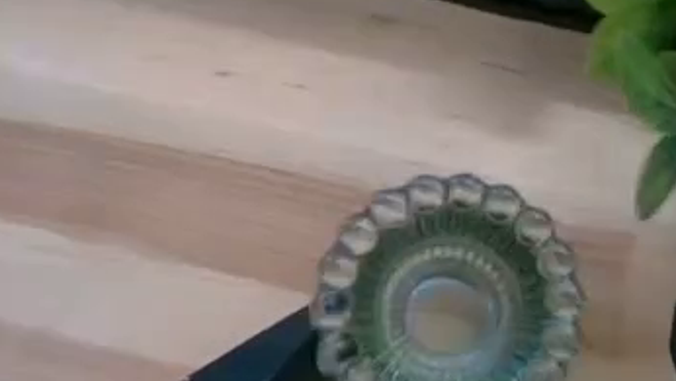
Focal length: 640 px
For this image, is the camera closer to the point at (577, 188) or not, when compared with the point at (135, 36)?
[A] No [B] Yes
B
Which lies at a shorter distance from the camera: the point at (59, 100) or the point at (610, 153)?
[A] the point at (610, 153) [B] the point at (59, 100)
A
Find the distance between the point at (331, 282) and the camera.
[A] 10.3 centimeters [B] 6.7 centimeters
A
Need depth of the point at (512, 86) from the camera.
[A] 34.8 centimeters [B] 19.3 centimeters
B
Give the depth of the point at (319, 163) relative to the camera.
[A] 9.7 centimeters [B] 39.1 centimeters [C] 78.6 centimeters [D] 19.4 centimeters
D
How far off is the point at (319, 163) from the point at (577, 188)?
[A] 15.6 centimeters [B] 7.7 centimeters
B
